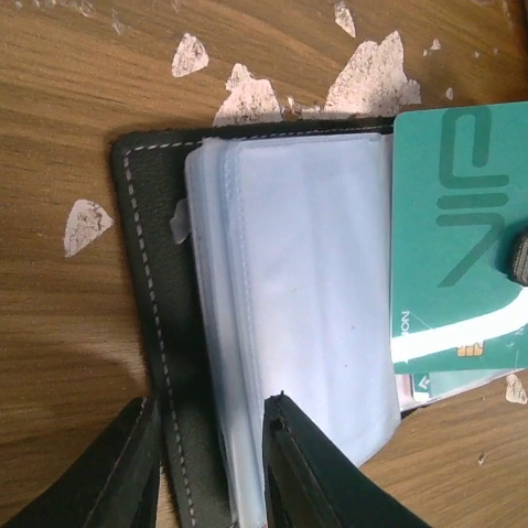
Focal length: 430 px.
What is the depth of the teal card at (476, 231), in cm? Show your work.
True size ≈ 8.4 cm
Endpoints: (476, 107), (476, 368)
Size in pixels = 368 - 107 = 261 px
Depth = focal length × true size / size in pixels = 430 × 8.4 / 261 = 13.8 cm
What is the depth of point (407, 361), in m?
0.14
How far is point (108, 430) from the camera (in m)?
0.08
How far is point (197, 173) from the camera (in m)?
0.10
